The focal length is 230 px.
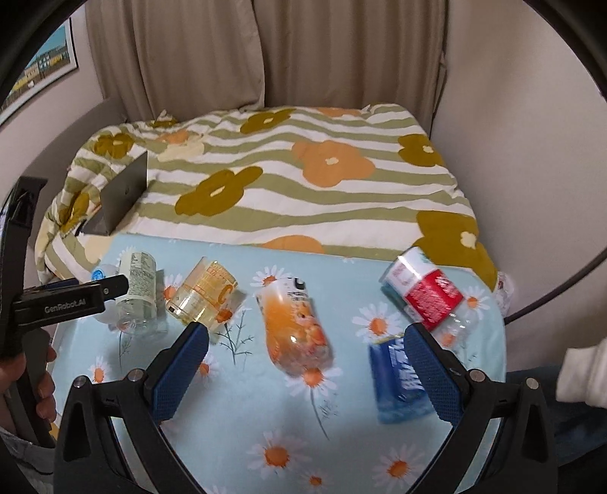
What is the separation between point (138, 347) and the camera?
0.249 m

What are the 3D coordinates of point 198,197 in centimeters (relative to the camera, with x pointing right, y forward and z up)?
(-35.2, 70.2, 20.4)

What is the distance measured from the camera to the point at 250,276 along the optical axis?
31.1cm

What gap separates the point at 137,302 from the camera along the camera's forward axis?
0.773ft

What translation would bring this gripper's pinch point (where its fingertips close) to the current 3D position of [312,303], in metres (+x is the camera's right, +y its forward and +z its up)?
(0.009, 0.158, -0.019)

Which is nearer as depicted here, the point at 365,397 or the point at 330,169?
the point at 365,397

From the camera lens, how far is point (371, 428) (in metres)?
0.196

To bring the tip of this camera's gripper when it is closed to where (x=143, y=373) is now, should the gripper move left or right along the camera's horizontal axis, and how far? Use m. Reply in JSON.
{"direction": "left", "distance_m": 0.061}

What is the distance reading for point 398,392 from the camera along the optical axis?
0.172 m

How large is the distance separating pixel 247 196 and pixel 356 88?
105.4cm

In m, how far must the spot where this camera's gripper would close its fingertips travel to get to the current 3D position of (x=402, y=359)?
0.118

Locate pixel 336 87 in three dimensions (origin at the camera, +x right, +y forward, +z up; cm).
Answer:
(18.7, 108.3, 99.9)

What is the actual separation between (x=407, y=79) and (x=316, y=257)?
1.351 metres

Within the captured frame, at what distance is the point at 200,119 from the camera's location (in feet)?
3.490

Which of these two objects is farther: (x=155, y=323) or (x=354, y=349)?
(x=155, y=323)

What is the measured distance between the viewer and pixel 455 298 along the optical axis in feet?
0.700

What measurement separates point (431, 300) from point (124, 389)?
26.2 centimetres

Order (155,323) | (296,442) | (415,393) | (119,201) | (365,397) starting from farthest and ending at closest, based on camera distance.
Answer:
(119,201), (155,323), (365,397), (296,442), (415,393)

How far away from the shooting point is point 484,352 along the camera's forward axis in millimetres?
220

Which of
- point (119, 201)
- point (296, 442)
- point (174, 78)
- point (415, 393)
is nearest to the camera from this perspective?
point (415, 393)

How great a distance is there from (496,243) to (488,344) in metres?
0.610

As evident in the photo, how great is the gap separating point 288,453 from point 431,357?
207 mm

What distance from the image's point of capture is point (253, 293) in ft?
0.974

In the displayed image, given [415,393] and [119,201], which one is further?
[119,201]

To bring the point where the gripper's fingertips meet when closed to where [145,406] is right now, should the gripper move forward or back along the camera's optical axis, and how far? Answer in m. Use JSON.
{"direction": "back", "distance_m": 0.079}

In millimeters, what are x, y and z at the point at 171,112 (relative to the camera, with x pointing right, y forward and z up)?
(-945, 1221, 1041)

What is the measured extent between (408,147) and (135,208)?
1115 mm
